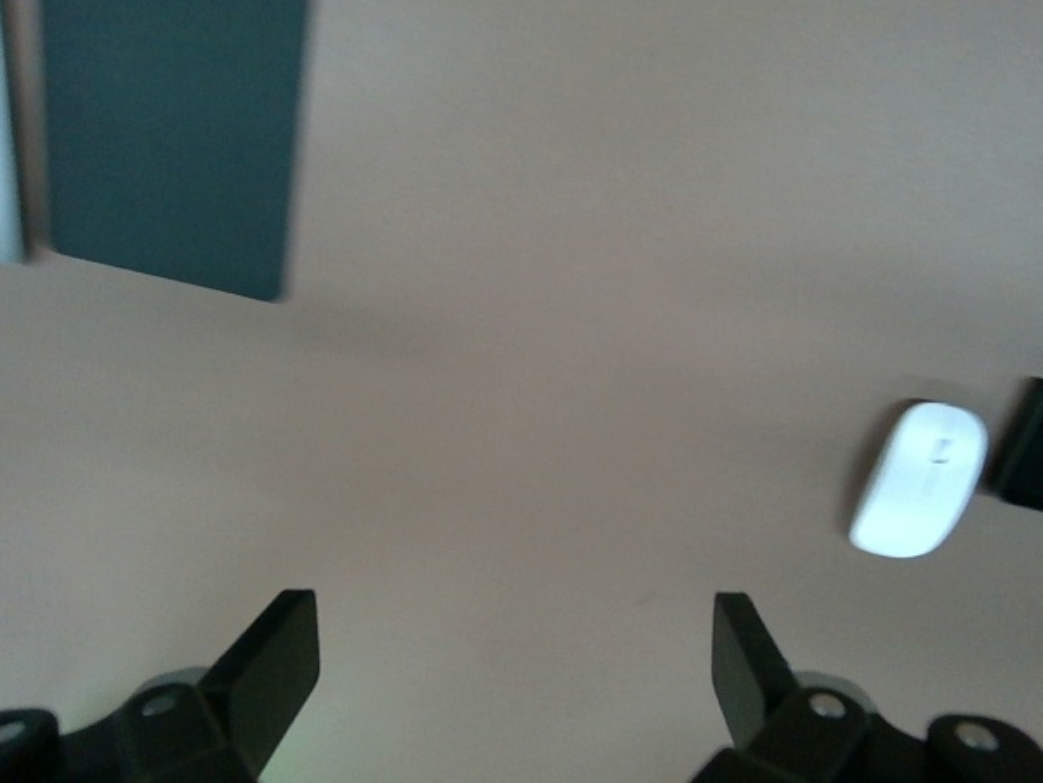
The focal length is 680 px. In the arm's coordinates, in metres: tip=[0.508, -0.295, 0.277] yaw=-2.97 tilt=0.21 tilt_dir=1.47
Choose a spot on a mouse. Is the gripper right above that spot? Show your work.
Mouse: at (927, 469)
Where the gripper would land: (565, 345)
Offset right in the image ~ 0.227 m
Offset up in the image ~ -0.076 m
Image right, in the arm's axes = (cos(yaw), sin(yaw)) = (cos(-2.97), sin(-2.97)) = (-0.985, -0.171)
Image up, in the arm's axes = (-sin(yaw), cos(yaw)) = (0.171, -0.985)
Move = offset right * image right + offset up * image up = 0.227 * (-0.985, -0.171) + (-0.076) * (0.171, -0.985) = (-0.237, 0.036) m
Target = tip + move = (0.508, -0.295) + (-0.237, 0.036) = (0.271, -0.259) m
Distance to move = sqrt((-0.237)**2 + 0.036**2) = 0.240 m
Lined up (within 0.02 m)? 0.240 >= 0.02, so no
